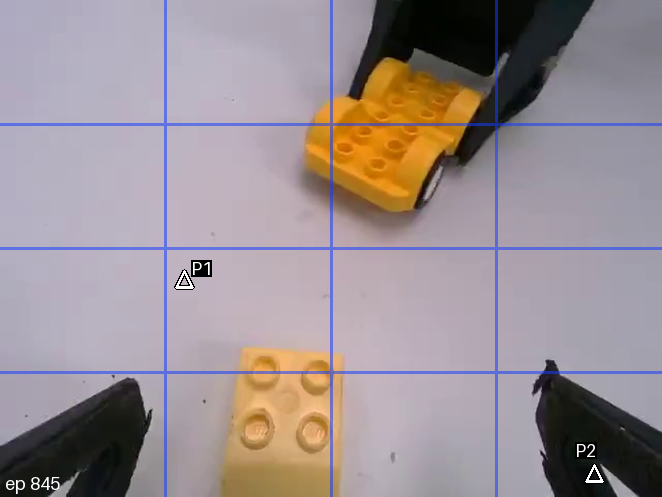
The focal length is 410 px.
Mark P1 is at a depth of 15.8 centimeters.
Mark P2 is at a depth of 8.0 centimeters.
